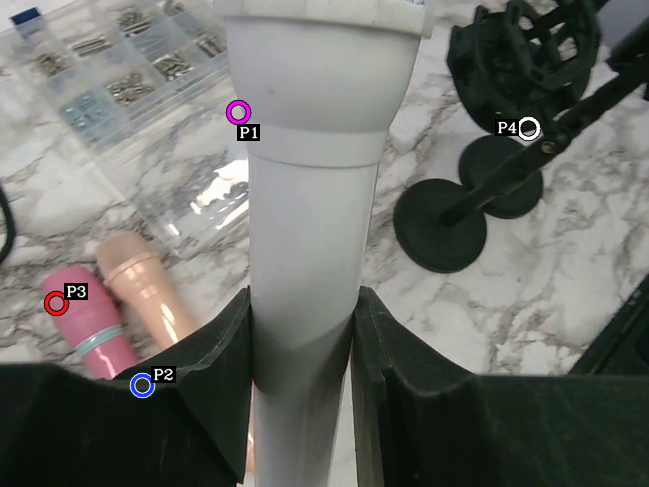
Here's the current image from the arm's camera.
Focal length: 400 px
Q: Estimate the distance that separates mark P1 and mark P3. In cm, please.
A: 26.1
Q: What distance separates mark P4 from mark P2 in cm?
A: 27.9
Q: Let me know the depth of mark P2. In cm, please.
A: 6.3
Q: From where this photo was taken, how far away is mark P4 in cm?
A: 26.4
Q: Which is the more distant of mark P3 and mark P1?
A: mark P1
